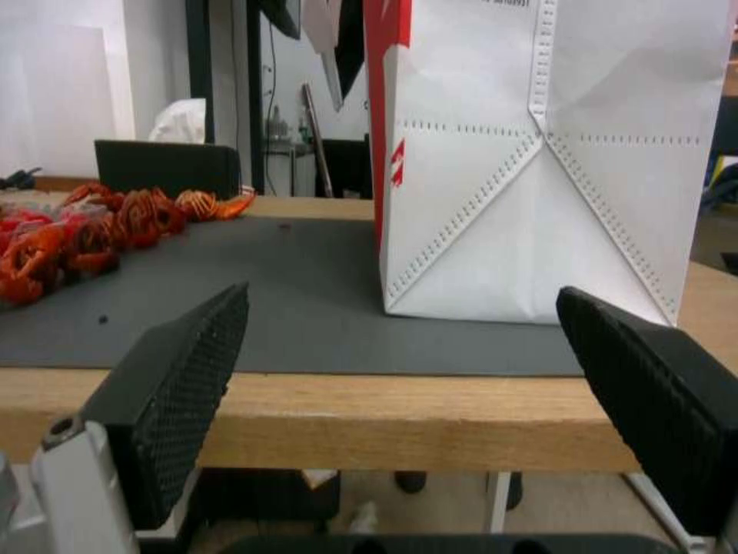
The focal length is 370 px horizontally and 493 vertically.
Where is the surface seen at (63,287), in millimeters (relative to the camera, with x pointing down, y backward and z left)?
(7, -273, 227)

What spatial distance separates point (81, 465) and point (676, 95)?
301mm

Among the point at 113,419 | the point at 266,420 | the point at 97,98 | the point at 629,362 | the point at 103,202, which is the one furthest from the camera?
the point at 97,98

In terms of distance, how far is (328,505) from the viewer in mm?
1111

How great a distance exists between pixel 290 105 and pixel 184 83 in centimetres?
177.0

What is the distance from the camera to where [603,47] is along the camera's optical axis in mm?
218

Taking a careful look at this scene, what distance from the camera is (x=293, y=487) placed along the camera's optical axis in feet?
3.612

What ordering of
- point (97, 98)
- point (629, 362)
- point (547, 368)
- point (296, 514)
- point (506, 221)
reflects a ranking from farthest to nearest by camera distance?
1. point (296, 514)
2. point (97, 98)
3. point (506, 221)
4. point (547, 368)
5. point (629, 362)

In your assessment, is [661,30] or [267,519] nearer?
[661,30]

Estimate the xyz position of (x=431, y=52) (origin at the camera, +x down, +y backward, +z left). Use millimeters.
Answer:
(-100, -219, -39)

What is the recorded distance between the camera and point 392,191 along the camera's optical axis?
0.233m

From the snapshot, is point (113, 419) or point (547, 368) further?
point (547, 368)

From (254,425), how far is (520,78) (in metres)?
0.211

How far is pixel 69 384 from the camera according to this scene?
17.4 cm

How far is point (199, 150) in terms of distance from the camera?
0.696 meters

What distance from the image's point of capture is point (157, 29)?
829mm

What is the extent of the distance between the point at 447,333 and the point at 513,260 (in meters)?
0.060

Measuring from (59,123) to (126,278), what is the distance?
641 mm

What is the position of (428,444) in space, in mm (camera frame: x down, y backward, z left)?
(56, -161, -27)

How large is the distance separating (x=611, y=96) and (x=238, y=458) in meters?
0.260

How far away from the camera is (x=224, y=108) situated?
1.013m

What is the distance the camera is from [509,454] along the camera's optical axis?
0.162 metres

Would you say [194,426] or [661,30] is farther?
[661,30]
